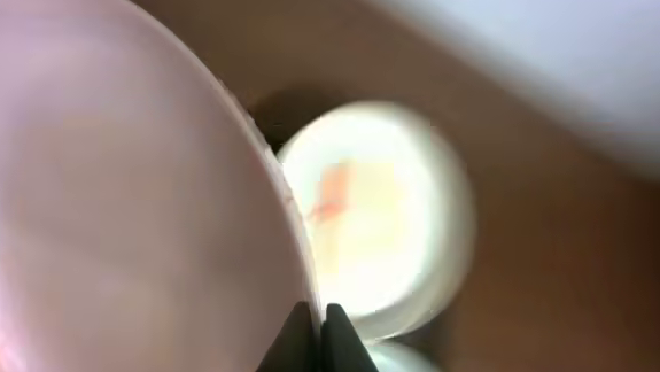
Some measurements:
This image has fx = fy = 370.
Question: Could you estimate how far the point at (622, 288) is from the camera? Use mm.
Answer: roughly 553 millimetres

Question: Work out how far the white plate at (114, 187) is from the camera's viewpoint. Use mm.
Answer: roughly 128 millimetres

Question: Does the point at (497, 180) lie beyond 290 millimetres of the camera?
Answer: yep

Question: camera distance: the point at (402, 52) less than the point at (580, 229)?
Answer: yep

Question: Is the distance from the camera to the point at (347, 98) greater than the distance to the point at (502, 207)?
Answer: nope

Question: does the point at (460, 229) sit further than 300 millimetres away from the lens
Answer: yep

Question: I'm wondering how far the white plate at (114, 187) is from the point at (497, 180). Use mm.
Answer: roughly 452 millimetres

